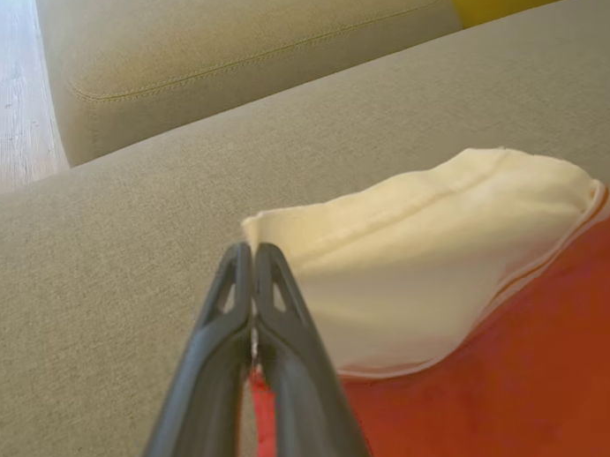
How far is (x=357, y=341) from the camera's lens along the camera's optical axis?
135mm

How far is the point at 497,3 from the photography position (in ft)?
2.088

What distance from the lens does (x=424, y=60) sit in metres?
0.399

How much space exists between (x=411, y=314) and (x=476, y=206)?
4.1 cm

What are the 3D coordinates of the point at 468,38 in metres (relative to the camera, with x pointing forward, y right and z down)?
(0.432, 0.157, -0.184)

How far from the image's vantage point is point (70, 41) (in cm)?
55.0

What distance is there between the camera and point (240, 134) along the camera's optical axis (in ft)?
1.094

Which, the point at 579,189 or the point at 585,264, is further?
the point at 585,264

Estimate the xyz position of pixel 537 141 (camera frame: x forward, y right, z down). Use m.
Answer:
(0.293, 0.148, -0.056)

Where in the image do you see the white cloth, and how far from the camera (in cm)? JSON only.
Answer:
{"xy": [418, 235], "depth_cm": 13.1}

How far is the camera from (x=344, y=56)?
0.557 metres

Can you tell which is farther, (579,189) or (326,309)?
(579,189)

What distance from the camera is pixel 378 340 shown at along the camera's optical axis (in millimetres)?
139

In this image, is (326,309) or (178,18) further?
(178,18)

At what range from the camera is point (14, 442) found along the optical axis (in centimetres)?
17.5

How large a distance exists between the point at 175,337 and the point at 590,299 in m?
0.196

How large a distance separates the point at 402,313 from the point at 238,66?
1.447 ft

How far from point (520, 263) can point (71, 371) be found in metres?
0.199
